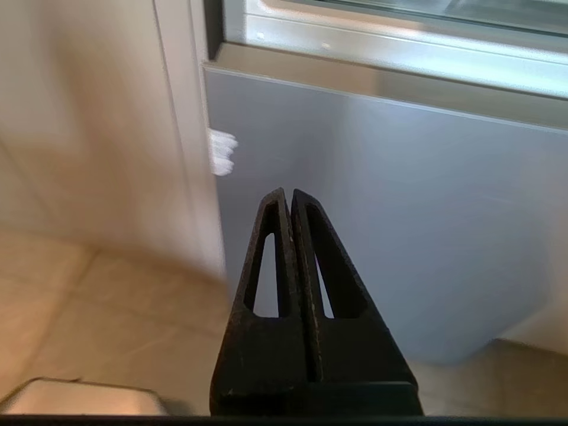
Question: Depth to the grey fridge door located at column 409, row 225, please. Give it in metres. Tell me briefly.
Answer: 0.611 m or so.

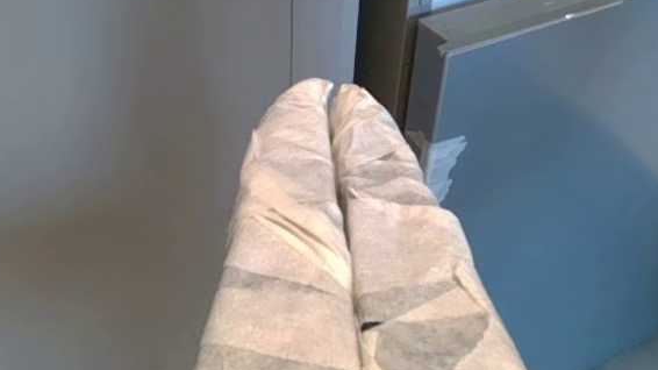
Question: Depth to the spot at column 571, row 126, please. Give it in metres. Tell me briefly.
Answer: 0.815 m or so.

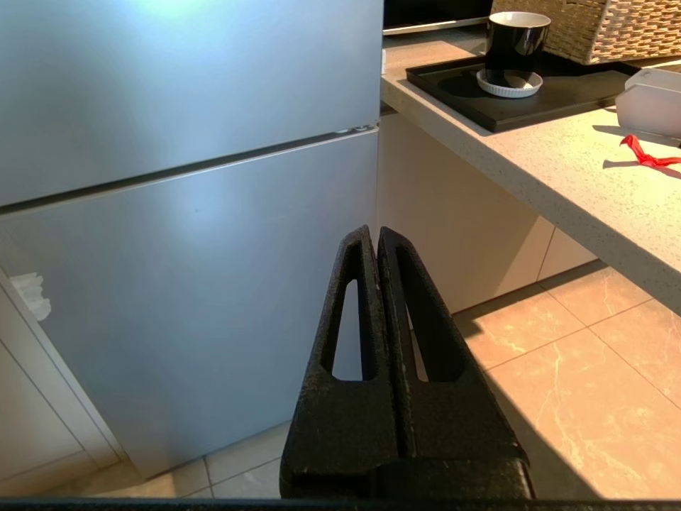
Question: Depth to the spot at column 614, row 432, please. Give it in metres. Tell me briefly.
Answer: 1.182 m or so.

